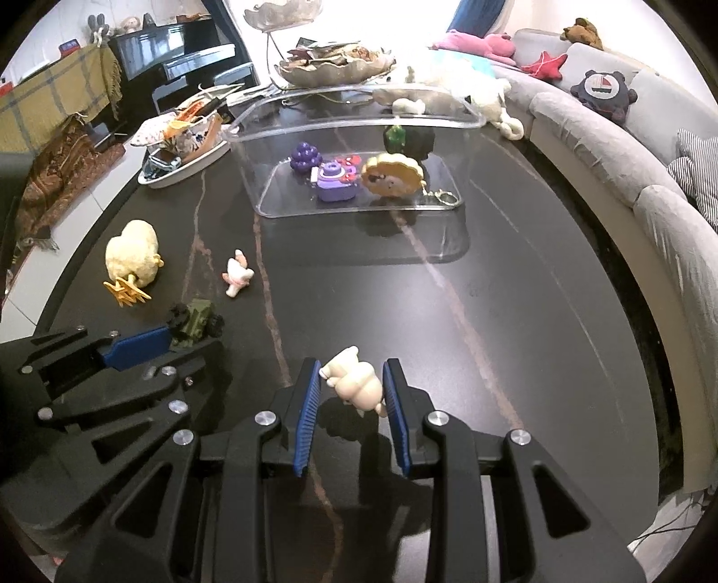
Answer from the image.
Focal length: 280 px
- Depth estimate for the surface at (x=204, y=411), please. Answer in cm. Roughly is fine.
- approx. 15 cm
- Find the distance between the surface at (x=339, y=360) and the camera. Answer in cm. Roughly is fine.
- approx. 11 cm
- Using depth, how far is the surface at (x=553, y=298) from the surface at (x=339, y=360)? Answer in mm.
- approx. 184 mm
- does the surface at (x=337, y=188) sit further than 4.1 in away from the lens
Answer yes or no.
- yes
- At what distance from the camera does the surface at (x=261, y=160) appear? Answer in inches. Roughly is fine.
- approx. 8 in
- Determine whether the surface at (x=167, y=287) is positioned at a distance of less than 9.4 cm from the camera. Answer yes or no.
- no
